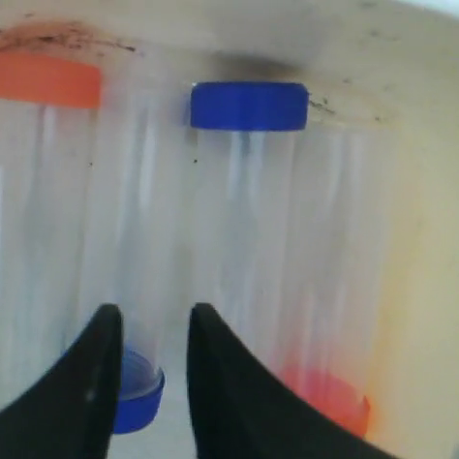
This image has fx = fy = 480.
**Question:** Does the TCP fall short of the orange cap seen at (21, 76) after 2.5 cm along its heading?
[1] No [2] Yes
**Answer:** [2] Yes

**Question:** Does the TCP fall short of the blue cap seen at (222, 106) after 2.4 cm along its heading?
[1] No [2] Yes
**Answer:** [2] Yes

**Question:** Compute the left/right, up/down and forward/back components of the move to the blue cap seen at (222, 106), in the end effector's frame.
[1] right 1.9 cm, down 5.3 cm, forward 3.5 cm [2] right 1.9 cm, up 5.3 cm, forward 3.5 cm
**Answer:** [2] right 1.9 cm, up 5.3 cm, forward 3.5 cm

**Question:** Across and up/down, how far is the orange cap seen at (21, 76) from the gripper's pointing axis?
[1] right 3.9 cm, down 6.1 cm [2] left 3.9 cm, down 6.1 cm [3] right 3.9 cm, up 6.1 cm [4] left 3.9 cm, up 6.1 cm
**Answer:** [4] left 3.9 cm, up 6.1 cm

